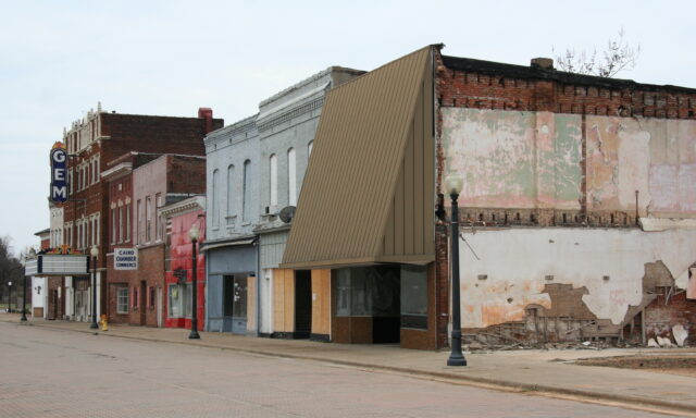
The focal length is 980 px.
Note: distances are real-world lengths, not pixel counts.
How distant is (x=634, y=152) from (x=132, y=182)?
1335 inches

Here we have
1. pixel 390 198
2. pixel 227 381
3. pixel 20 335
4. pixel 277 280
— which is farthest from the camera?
pixel 20 335

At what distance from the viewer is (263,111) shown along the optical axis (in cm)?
3681

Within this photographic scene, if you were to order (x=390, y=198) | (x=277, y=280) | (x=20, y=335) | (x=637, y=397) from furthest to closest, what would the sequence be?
(x=20, y=335) → (x=277, y=280) → (x=390, y=198) → (x=637, y=397)

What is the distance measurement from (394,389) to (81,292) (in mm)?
53769

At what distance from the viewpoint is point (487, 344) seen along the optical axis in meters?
25.6

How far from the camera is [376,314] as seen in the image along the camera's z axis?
30.0 meters

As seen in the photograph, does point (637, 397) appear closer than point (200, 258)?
Yes

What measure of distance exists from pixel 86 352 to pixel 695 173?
18503mm

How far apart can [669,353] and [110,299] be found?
137ft

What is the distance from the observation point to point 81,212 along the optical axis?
67000 millimetres

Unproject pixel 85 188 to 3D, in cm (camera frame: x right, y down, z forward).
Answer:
(-1759, -135, 6594)

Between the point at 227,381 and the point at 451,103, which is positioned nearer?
the point at 227,381

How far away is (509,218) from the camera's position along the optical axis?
26.4 metres

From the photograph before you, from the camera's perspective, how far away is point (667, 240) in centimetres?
2775

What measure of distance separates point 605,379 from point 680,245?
11937 mm

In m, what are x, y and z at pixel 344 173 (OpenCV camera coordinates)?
(-0.11, -1.01, 28.06)

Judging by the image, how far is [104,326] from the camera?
46.8m

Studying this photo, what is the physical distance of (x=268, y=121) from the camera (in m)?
36.0

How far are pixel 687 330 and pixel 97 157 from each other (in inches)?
1733

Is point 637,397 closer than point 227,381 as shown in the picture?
Yes

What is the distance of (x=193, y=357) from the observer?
2573 cm

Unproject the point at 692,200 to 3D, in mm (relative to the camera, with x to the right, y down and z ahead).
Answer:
(9931, -235, 28406)
